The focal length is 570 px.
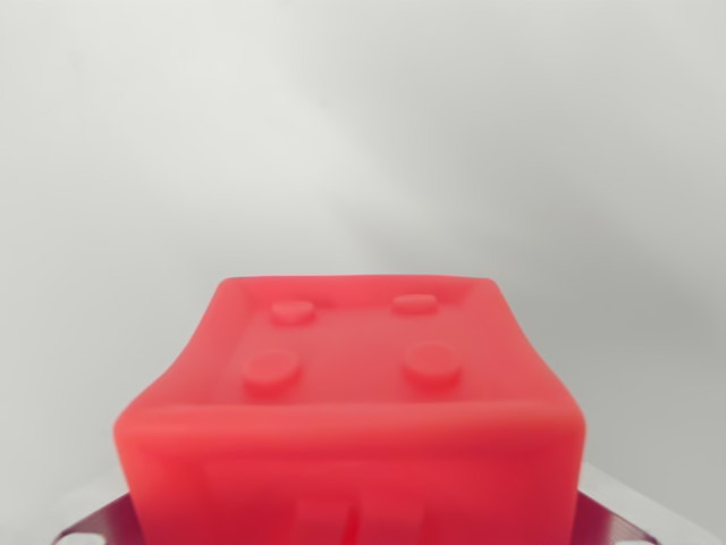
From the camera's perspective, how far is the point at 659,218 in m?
0.209

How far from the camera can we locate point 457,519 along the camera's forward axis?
0.078m

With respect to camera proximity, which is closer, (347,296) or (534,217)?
(347,296)

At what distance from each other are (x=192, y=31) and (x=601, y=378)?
7.68 inches

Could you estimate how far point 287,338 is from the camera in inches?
3.62

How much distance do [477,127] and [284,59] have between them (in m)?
0.069

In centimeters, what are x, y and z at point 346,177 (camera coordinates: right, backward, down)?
(-0.9, -20.4, -3.4)

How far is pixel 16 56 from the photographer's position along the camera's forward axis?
19.3 centimetres

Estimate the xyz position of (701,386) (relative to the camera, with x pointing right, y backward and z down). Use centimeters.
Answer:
(12.9, -22.7, 4.4)

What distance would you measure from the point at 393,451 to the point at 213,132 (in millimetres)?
157

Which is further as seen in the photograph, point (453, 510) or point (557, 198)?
point (557, 198)

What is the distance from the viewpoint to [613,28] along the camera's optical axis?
191mm

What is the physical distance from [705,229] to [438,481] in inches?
7.11

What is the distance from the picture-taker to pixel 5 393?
0.227 m

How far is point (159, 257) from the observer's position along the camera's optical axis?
0.212 m

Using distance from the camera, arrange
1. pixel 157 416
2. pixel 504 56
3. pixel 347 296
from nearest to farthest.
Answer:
pixel 157 416, pixel 347 296, pixel 504 56

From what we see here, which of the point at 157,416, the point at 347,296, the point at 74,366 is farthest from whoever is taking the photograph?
the point at 74,366

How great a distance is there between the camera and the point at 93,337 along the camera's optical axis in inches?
8.69

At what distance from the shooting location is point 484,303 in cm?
10.5

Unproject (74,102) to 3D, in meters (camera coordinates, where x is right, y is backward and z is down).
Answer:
(-0.102, -0.197, -0.058)

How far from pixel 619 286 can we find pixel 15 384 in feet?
0.772

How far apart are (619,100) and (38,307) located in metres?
0.223

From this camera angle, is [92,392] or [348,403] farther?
[92,392]
